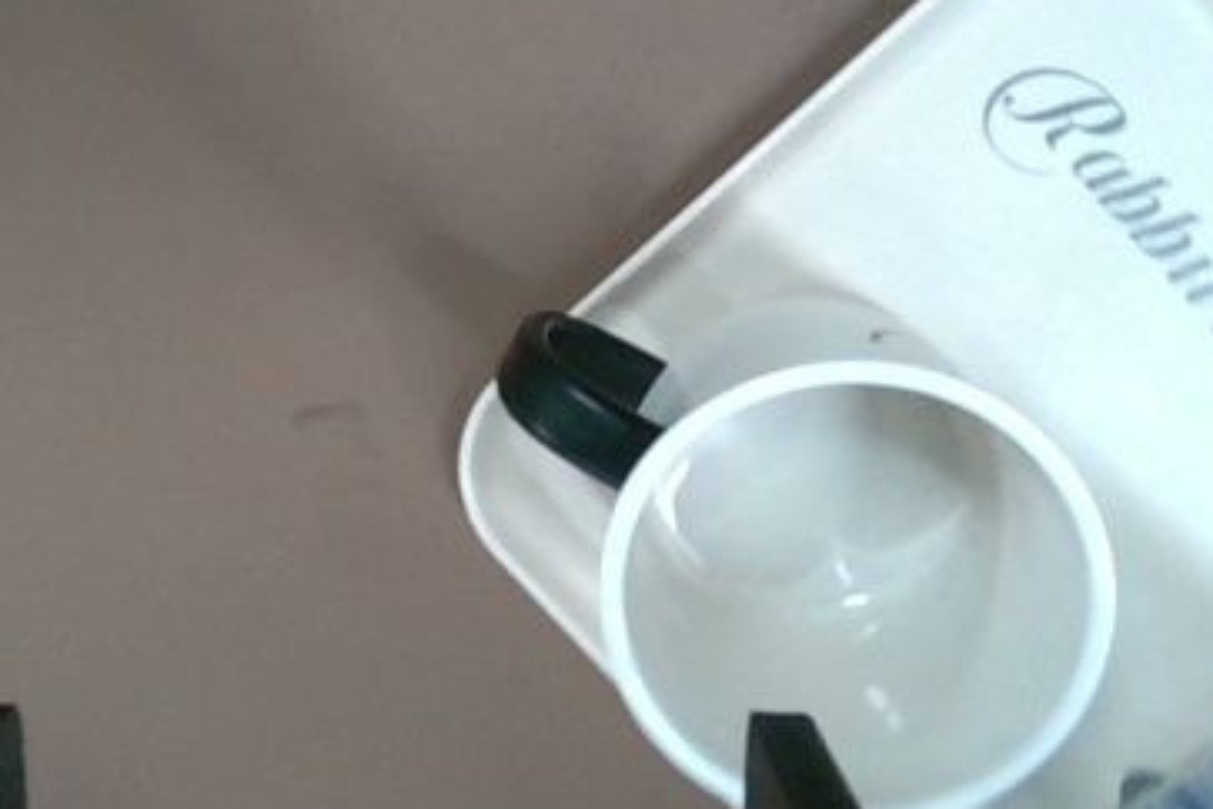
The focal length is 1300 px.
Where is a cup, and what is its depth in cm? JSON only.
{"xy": [850, 543], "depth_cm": 32.5}
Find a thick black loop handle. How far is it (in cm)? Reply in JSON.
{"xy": [576, 382], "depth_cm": 25.9}
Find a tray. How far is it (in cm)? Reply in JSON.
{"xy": [1097, 168], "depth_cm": 30.2}
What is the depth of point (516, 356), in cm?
27.1
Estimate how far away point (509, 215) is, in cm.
32.4
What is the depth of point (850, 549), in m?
0.33
